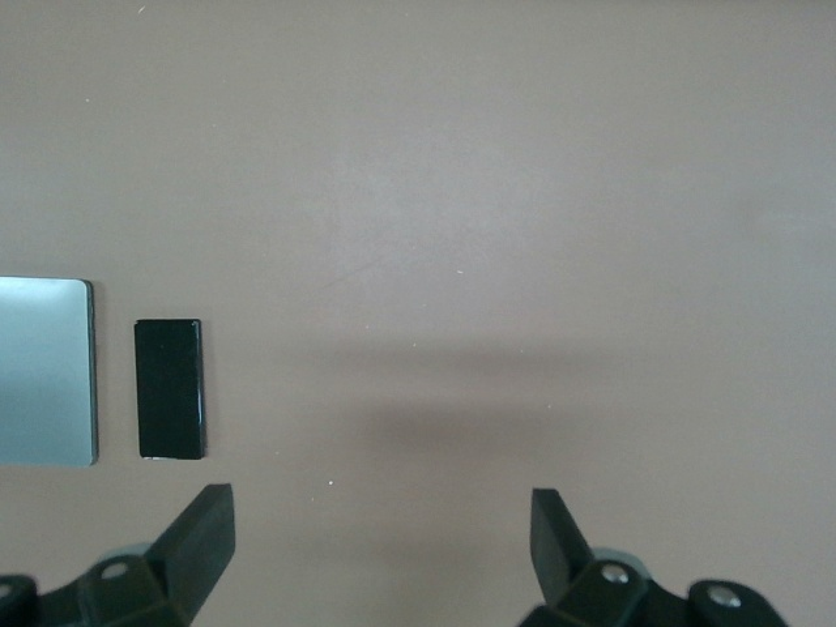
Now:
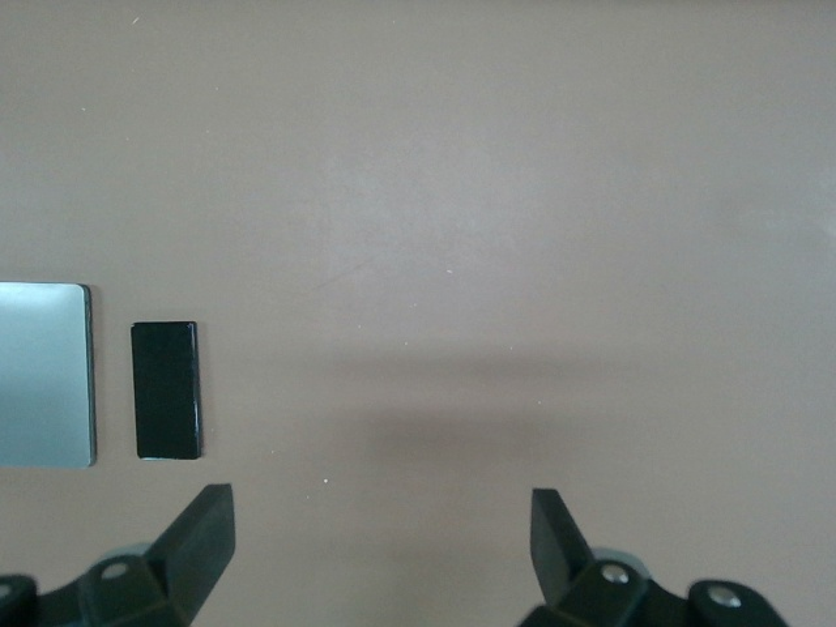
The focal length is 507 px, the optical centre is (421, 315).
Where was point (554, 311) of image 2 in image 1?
[566, 314]
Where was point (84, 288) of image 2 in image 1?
[86, 283]
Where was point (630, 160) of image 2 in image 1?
[646, 160]
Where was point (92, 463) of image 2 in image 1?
[93, 461]
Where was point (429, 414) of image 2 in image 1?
[436, 417]
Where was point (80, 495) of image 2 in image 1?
[81, 494]
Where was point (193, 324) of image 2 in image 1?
[198, 322]
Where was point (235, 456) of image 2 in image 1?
[239, 457]
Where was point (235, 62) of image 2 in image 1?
[243, 54]
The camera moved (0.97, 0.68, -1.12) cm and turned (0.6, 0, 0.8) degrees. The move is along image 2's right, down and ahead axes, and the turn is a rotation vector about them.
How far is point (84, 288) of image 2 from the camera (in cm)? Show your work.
In image 1: (86, 283)
Lens distortion: small
Corrected for the turn = (86, 283) rotated by (-0.6, 0, -0.8) degrees = (86, 293)
Parallax in y = 293 − 288 = 5 px, too small to triangulate
Depth ≈ 56.4 cm
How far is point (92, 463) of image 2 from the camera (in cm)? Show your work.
In image 1: (93, 461)
Lens distortion: small
Corrected for the turn = (93, 461) rotated by (-0.6, 0, -0.8) degrees = (94, 471)
Parallax in y = 471 − 463 = 8 px, too small to triangulate
Depth ≈ 58.2 cm
